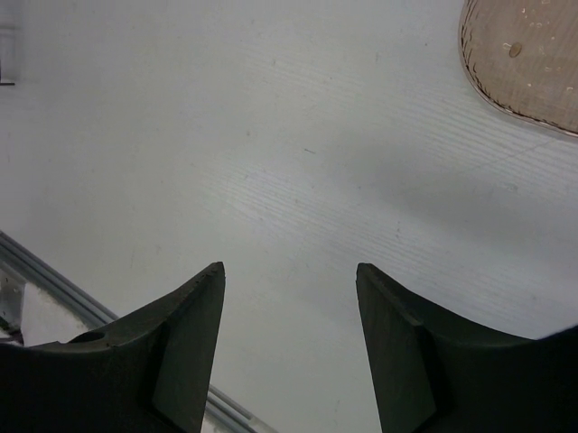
viewer distance to the surface at x=267, y=207 ... 32cm
Euclidean the surface at x=341, y=61–the surface at x=518, y=220 ... 17cm
the surface at x=341, y=61 camera depth ... 27cm
range the surface at x=267, y=207 to the surface at x=325, y=225 ... 6cm
the surface at x=461, y=16–the surface at x=175, y=69 distance ... 25cm
measured depth of the surface at x=518, y=220 ... 23cm
the surface at x=325, y=225 z-depth ... 29cm
